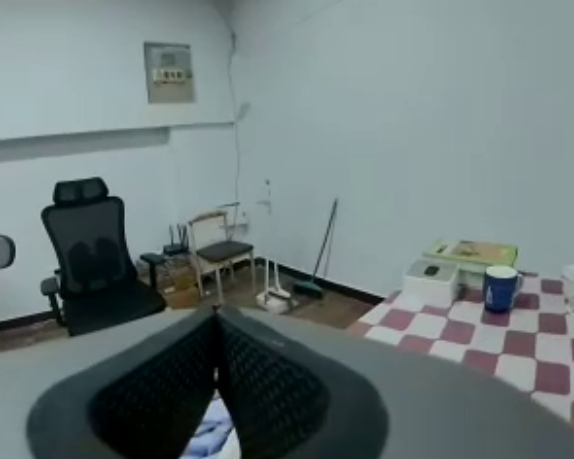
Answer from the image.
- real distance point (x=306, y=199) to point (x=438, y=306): 1.7 m
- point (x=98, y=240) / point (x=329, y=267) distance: 1.7 m
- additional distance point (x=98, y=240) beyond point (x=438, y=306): 0.8 m
